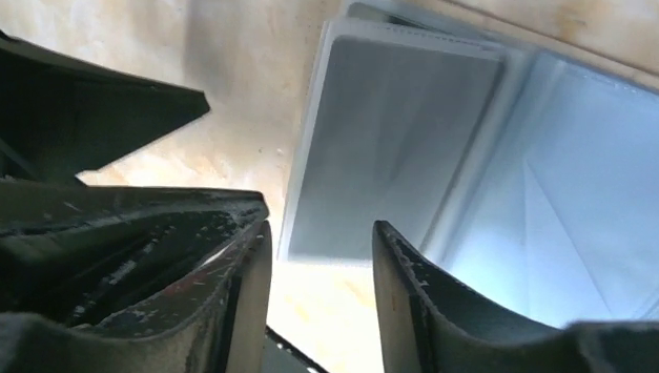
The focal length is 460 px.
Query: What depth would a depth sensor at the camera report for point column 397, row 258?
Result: 10.8cm
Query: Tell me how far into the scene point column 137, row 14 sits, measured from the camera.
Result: 22.3cm
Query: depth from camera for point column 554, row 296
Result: 15.5cm
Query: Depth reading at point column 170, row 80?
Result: 23.0cm
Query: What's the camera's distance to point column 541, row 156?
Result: 13.9cm
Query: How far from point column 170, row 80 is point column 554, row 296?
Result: 19.7cm
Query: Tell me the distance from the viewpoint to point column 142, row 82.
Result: 18.7cm
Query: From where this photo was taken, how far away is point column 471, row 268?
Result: 16.9cm
